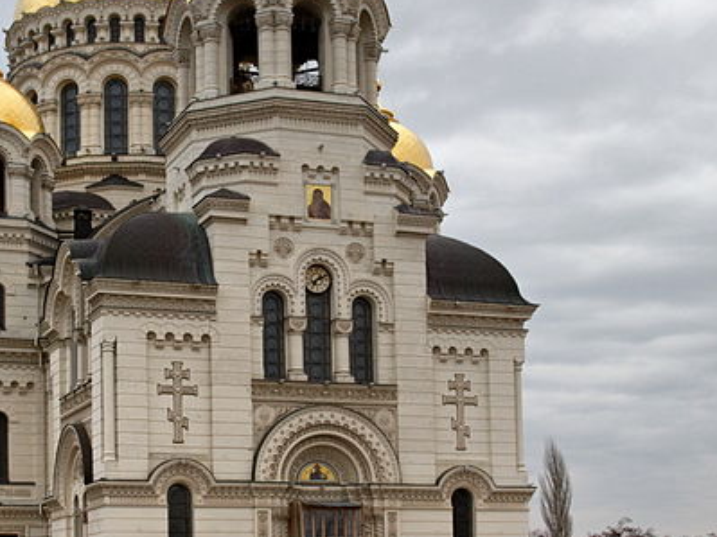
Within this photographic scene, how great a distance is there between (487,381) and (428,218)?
458 cm

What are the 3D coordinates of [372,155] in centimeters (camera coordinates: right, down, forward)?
(36, -283, 4471)

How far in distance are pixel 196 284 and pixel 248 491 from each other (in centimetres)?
502

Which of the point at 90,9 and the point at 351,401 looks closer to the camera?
the point at 351,401

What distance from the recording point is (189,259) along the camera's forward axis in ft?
139

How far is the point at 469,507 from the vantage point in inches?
1785

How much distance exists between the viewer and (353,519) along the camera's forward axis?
43274 mm

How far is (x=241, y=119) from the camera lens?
44.2m

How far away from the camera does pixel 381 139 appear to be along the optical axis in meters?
46.0

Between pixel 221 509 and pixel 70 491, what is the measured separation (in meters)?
5.22

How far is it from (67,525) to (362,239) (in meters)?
10.4

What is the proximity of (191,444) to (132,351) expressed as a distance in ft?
8.49

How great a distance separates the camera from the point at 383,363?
44.1 meters

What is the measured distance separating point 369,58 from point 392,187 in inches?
144

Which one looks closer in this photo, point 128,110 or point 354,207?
point 354,207

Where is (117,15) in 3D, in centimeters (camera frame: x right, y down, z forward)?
(-766, -808, 5643)

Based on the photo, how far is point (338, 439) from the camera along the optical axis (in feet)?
142

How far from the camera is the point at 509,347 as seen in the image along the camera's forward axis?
153ft

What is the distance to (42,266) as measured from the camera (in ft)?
166

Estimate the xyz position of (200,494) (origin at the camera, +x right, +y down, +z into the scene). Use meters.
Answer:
(-3.68, 5.28, 41.45)
